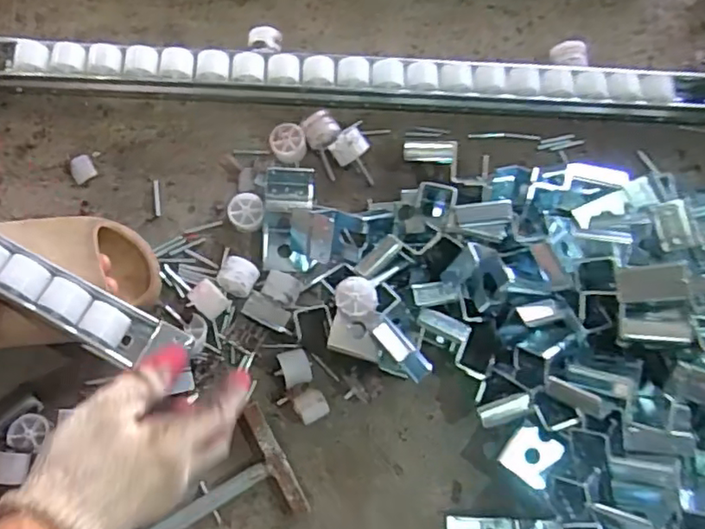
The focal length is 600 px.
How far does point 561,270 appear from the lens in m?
0.56

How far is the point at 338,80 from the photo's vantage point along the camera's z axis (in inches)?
24.35

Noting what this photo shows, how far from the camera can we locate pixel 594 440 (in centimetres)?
56.8

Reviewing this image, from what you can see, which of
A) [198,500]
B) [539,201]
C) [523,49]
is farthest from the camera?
[523,49]

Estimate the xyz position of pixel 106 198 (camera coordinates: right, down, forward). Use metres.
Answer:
(-0.251, -0.068, 0.593)

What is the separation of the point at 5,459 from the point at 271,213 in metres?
0.32

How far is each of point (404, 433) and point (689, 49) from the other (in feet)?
1.81

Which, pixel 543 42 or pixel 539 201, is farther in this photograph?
pixel 543 42

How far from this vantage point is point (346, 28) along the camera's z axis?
26.69 inches

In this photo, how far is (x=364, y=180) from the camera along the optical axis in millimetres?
635

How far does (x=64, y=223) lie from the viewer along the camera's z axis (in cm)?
53.3

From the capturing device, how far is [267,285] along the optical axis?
22.22 inches

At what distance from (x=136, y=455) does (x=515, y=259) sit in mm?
365

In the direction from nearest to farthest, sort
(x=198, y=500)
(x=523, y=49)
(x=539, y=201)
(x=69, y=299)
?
(x=69, y=299) < (x=198, y=500) < (x=539, y=201) < (x=523, y=49)

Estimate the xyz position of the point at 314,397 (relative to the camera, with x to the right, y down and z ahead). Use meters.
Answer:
(-0.035, 0.119, 0.538)

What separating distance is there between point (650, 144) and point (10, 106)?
687mm

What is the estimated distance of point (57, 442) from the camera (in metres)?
0.35

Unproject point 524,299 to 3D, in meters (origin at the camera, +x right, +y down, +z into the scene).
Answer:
(0.152, 0.031, 0.559)

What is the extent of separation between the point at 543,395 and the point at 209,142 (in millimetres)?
400

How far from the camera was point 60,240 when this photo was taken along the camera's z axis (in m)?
0.52

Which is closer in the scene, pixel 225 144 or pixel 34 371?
pixel 34 371

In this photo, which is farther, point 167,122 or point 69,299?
point 167,122

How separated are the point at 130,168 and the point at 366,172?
9.63 inches
